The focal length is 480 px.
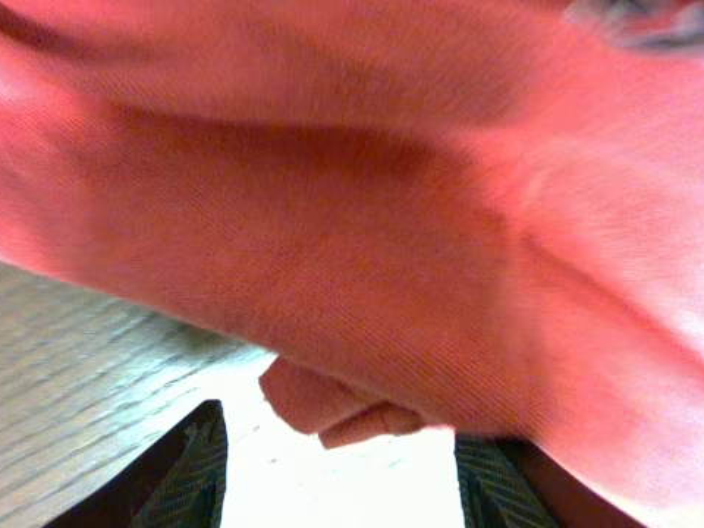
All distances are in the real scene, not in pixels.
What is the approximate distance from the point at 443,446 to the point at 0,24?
0.455ft

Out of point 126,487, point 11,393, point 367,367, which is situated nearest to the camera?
point 126,487

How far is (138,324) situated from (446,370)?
74 mm

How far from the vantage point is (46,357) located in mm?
112

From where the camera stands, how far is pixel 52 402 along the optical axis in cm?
11.5

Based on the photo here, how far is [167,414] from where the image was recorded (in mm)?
118

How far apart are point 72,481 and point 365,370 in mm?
91

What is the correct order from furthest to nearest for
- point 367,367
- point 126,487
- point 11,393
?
point 11,393 → point 367,367 → point 126,487

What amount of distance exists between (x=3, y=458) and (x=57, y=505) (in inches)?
0.72

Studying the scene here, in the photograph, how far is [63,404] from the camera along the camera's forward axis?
11.5 cm

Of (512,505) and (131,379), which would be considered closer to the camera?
(512,505)

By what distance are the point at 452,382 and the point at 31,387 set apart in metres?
0.101

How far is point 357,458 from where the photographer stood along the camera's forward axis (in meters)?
0.126

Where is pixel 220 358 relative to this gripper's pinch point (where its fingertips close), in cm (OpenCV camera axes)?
(-2.9, -1.1, 2.2)

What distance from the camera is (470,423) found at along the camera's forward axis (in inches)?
3.28

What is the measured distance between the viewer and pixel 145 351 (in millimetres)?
114

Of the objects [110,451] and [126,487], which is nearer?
[126,487]

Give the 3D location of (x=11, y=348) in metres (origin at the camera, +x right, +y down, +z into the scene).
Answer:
(-0.082, 0.020, 0.111)

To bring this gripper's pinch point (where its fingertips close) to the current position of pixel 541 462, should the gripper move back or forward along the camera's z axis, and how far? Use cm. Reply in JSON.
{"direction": "back", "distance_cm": 2.7}

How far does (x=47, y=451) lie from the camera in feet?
0.384

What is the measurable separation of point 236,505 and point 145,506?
0.251ft

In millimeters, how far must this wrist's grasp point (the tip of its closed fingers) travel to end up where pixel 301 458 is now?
36

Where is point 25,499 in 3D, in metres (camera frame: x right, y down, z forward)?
(-0.084, 0.061, 0.119)

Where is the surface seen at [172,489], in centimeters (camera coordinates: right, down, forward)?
(-2.5, 3.1, 6.5)

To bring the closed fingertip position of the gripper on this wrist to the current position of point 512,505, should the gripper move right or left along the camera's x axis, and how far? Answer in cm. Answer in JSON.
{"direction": "right", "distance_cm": 2.6}

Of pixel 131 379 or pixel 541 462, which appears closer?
pixel 541 462

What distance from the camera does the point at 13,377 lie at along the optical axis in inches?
4.42
